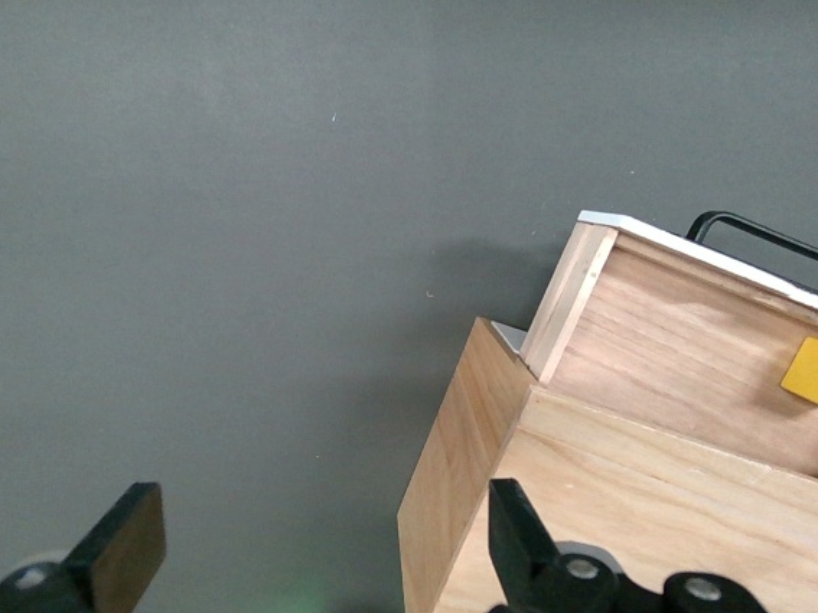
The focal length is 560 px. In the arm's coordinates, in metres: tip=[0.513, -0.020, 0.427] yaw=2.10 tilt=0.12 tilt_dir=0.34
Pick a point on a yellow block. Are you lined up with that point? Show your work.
Yellow block: at (794, 380)
Spot straight below the gripper: (363, 279)
Offset right in the picture ≈ 0.346 m
Offset up in the picture ≈ -0.060 m
Picture right, in the arm's axes = (cos(yaw), sin(yaw)) = (cos(2.10), sin(2.10)) = (-0.505, 0.863)
Picture up, in the arm's axes = (-sin(yaw), cos(yaw)) = (-0.863, -0.505)
Move = offset right * picture right + offset up * picture up = 0.346 * (-0.505, 0.863) + (-0.060) * (-0.863, -0.505) = (-0.123, 0.329) m
New position = tip + move = (0.513, -0.020) + (-0.123, 0.329) = (0.390, 0.309) m
Distance to move = sqrt((-0.123)^2 + 0.329^2) = 0.351 m
Lined up (within 0.02 m)? 0.351 >= 0.02, so no
